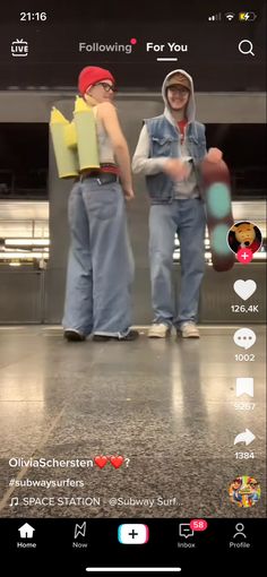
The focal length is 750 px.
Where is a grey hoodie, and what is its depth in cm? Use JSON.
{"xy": [160, 161], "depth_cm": 485.2}
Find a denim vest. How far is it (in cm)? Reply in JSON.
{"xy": [171, 151], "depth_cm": 490.2}
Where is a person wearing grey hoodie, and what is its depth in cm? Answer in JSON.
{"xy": [175, 203], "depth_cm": 493.5}
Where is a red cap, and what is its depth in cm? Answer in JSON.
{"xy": [93, 77], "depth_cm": 462.4}
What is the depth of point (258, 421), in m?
4.577
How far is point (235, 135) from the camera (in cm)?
468.9
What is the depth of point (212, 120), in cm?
469.8
